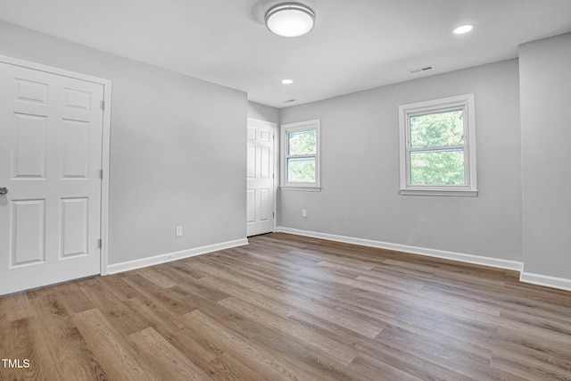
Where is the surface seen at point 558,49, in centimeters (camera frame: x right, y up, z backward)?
(276, 142, -287)

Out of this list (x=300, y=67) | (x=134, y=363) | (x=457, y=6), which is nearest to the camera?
(x=134, y=363)

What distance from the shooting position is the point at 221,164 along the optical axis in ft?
14.5

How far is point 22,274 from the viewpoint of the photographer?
2.71 m

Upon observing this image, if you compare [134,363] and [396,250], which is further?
[396,250]

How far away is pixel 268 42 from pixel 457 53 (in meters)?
2.18

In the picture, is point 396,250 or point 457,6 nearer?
point 457,6

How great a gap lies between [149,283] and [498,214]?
416 centimetres

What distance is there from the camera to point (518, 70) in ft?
11.1

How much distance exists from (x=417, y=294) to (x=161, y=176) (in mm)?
3236

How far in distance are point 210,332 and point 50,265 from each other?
6.75ft

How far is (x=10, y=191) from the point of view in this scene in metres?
2.64

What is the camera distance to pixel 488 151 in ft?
11.8

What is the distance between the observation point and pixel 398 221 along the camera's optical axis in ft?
14.3

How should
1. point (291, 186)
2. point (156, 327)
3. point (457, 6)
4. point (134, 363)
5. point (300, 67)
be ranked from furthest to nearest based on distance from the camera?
point (291, 186), point (300, 67), point (457, 6), point (156, 327), point (134, 363)

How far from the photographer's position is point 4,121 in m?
2.60

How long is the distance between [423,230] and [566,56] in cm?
244

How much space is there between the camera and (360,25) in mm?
2703

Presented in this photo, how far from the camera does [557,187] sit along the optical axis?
286cm

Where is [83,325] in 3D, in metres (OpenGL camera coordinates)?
(-1.48, -0.99, -2.09)

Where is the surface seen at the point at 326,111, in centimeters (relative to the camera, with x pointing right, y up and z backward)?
(74, 143, -521)

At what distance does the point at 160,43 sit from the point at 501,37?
3565 millimetres

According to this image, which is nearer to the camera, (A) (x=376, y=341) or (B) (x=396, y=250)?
(A) (x=376, y=341)
